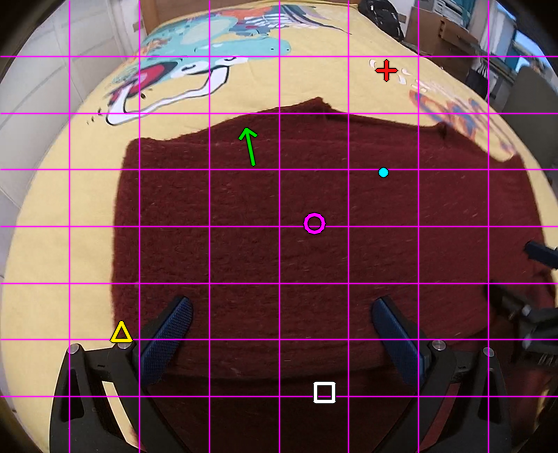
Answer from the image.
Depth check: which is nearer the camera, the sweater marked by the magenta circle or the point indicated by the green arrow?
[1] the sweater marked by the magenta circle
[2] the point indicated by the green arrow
[1] the sweater marked by the magenta circle
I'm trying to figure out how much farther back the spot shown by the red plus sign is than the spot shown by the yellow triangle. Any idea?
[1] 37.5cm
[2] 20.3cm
[2] 20.3cm
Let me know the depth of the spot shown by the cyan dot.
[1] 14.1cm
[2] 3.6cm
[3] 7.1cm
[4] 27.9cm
[1] 14.1cm
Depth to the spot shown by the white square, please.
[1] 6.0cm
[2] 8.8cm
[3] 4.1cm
[2] 8.8cm
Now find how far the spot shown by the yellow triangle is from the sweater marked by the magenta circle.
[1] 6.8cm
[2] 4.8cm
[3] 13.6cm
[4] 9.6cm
[3] 13.6cm
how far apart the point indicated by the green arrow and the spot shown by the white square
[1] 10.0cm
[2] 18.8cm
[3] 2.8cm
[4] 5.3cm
[2] 18.8cm
